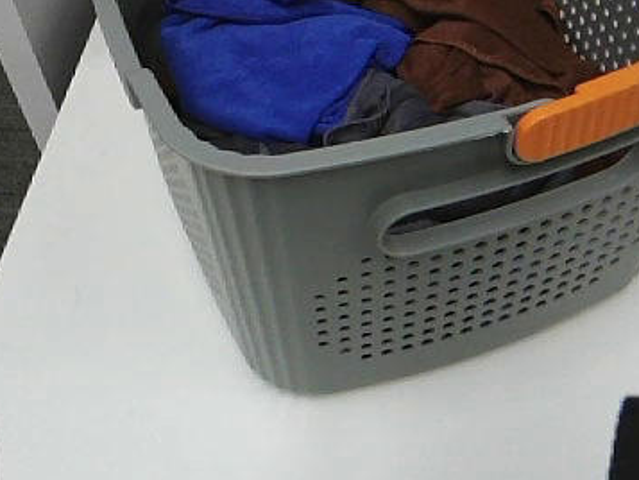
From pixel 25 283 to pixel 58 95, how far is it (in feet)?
0.67

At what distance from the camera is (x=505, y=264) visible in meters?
0.40

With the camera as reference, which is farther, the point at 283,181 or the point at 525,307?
the point at 525,307

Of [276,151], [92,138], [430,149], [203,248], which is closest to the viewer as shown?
[430,149]

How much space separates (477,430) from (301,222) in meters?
0.17

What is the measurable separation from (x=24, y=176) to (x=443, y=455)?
123.5cm

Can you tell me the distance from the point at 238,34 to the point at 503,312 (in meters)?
0.22

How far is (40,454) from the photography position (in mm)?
448

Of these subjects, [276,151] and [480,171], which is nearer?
[480,171]

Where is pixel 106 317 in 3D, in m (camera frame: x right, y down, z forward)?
(-0.120, 0.044, 0.497)

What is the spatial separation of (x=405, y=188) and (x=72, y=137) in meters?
0.33

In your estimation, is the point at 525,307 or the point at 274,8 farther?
the point at 274,8

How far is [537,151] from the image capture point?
0.32m

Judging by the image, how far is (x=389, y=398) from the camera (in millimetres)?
456

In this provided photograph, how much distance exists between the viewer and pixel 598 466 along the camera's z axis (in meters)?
0.43

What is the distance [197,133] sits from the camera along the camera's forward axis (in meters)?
0.50

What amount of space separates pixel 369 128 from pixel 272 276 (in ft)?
0.47

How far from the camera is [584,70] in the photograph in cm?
49.6

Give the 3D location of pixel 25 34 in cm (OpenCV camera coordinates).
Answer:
(-20.4, -14.2, 61.1)

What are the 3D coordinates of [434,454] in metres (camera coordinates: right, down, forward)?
(0.056, 0.105, 0.437)

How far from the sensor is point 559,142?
12.62 inches

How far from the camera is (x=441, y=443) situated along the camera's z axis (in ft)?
1.45

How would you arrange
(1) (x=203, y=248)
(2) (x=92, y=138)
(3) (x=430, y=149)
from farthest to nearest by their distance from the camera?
(2) (x=92, y=138) > (1) (x=203, y=248) > (3) (x=430, y=149)
